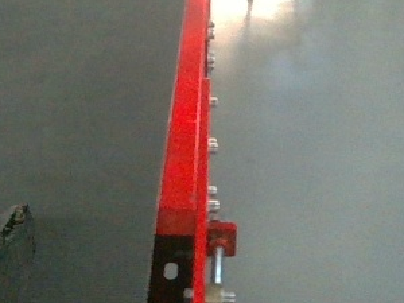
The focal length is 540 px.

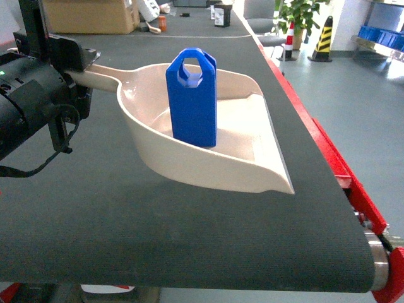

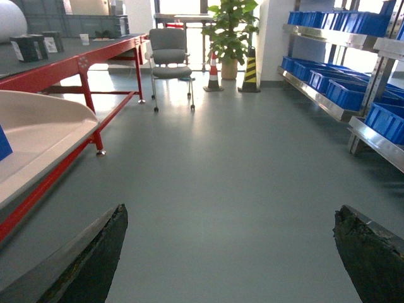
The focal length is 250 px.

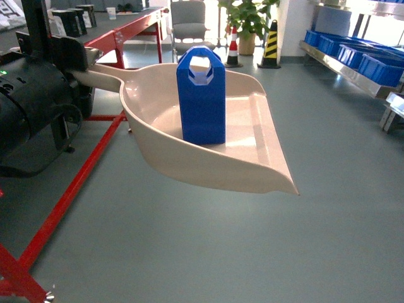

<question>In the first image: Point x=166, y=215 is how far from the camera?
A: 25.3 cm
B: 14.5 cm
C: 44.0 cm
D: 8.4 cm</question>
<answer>C</answer>
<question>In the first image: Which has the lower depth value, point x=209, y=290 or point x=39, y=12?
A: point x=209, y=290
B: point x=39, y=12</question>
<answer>A</answer>
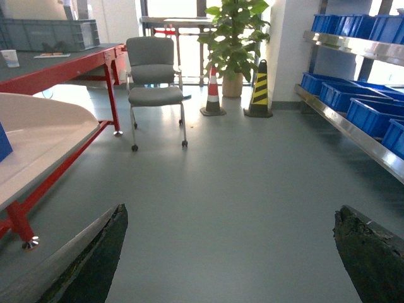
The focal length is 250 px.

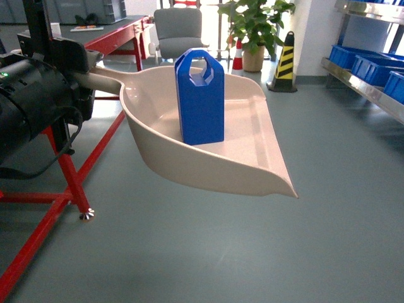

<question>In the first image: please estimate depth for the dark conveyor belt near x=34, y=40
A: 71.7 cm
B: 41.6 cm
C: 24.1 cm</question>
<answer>A</answer>
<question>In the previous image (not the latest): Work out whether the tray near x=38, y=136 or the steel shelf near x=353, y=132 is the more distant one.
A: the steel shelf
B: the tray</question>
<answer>A</answer>
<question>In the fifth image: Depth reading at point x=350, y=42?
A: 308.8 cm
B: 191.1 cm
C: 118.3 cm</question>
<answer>B</answer>
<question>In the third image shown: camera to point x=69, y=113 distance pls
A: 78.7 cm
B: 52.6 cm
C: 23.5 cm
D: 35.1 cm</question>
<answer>D</answer>
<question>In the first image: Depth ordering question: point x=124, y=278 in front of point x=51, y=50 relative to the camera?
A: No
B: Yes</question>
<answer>B</answer>
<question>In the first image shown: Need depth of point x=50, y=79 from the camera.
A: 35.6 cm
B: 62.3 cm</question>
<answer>B</answer>
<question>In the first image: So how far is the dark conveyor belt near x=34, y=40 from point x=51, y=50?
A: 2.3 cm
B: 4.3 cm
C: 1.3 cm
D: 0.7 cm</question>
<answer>B</answer>
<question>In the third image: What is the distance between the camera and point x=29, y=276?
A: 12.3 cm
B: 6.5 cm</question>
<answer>B</answer>
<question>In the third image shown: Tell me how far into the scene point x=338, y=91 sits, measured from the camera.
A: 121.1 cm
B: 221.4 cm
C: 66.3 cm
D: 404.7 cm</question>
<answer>B</answer>
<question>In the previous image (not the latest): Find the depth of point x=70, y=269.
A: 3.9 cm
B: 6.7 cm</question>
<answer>B</answer>
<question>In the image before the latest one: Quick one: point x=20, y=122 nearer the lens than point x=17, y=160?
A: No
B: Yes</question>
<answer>A</answer>
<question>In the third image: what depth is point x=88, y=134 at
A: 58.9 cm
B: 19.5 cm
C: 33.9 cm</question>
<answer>C</answer>
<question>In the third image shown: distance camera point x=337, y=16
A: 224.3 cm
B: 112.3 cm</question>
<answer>A</answer>
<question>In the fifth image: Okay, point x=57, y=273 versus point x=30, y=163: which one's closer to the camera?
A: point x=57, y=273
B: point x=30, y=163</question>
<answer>A</answer>
